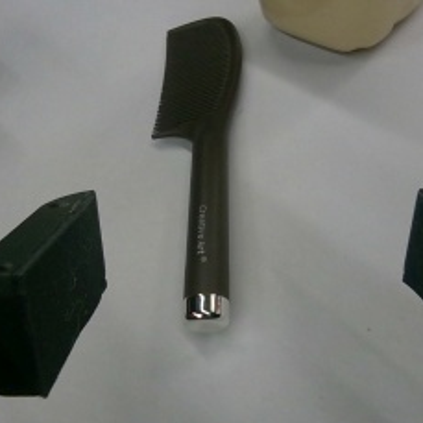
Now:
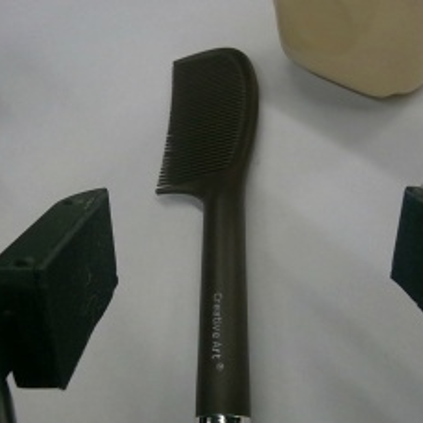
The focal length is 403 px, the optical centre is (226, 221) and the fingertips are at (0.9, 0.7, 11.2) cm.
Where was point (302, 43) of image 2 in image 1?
[278, 7]
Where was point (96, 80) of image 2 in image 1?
[99, 50]
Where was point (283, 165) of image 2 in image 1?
[262, 111]
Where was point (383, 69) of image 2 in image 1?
[345, 24]
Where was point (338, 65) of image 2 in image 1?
[309, 24]
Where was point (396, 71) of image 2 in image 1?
[358, 26]
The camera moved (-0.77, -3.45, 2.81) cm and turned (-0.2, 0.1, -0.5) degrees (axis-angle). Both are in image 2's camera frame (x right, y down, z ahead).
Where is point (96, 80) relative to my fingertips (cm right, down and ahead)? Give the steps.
In image 1: (99, 50)
Lens distortion: small
Without the rotation = (99, 50) rotated by (0.2, -0.1, 0.5) degrees = (100, 47)
Shift in y = 47 - 80 = -33 px
Pixels from centre = 47 - 221 = -174 px
Depth = (focal length * move down - pixels from centre * move ahead) / shift = (403 * (-3.45) - (-174) * 2.81) / (-33) = (-1390.35 - (-488.94)) / (-33) = -901.41 / (-33) = 27.3 cm
Right of the camera = (x - centre x) * depth / focal length = (96 - 226) * 27.3 / 403 = -8.8 cm
Down from the camera = (y - centre y) * depth / focal length = (80 - 221) * 27.3 / 403 = -9.6 cm
From the fingertips = (right, down, depth) - fingertips = (-8.8, -9.6, 27.3) - (0.9, 0.7, 11.2) = (-9.7, -10.3, 16.1) cm
Between the fingers? no
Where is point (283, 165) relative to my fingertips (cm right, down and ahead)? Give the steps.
In image 1: (262, 111)
Lens distortion: small
Without the rotation = (262, 111) rotated by (0.2, -0.1, 0.5) degrees = (262, 110)
Shift in y = 110 - 165 = -55 px
Pixels from centre = 110 - 221 = -111 px
Depth = (focal length * move down - pixels from centre * move ahead) / shift = (403 * (-3.45) - (-111) * 2.81) / (-55) = (-1390.35 - (-311.91)) / (-55) = -1078.44 / (-55) = 19.6 cm
Right of the camera = (x - centre x) * depth / focal length = (283 - 226) * 19.6 / 403 = 2.8 cm
Down from the camera = (y - centre y) * depth / focal length = (165 - 221) * 19.6 / 403 = -2.7 cm
From the fingertips = (right, down, depth) - fingertips = (2.8, -2.7, 19.6) - (0.9, 0.7, 11.2) = (1.9, -3.4, 8.4) cm
Between the fingers? no
